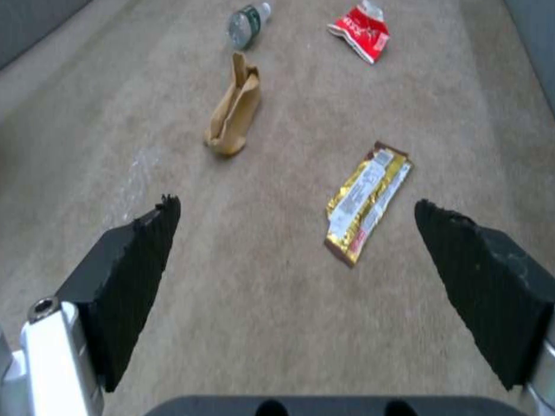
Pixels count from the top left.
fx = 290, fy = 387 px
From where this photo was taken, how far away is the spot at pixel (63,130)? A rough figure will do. 59 centimeters
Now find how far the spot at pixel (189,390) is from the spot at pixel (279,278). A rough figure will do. 15 centimeters
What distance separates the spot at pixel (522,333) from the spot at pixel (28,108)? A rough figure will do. 85 centimeters
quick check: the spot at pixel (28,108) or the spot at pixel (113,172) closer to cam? the spot at pixel (113,172)
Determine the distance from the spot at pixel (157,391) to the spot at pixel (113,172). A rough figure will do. 32 centimeters
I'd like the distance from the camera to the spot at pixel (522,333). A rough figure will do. 8 centimeters
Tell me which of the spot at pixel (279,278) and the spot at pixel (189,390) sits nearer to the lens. the spot at pixel (189,390)
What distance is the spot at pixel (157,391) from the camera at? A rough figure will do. 33 centimeters
